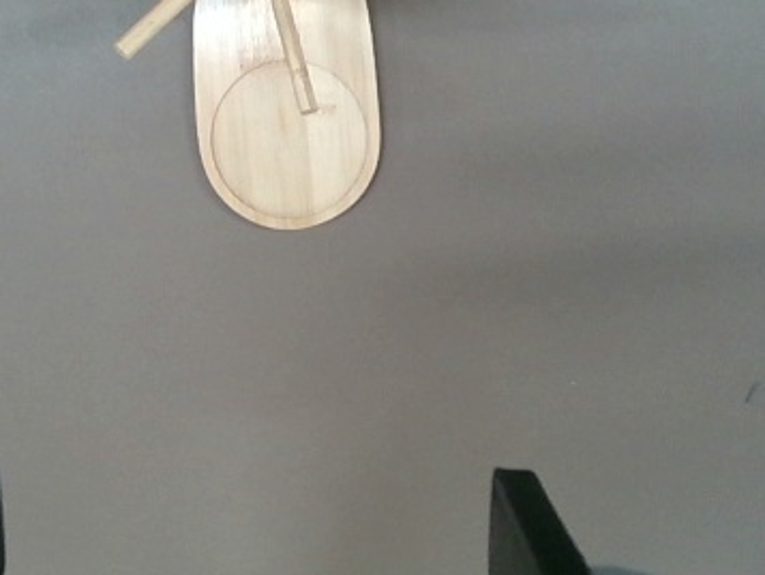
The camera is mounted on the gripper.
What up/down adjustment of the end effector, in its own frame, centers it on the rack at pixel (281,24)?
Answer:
Move the gripper 13.5 cm up.
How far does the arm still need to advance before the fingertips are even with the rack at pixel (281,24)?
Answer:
31.1 cm ahead.
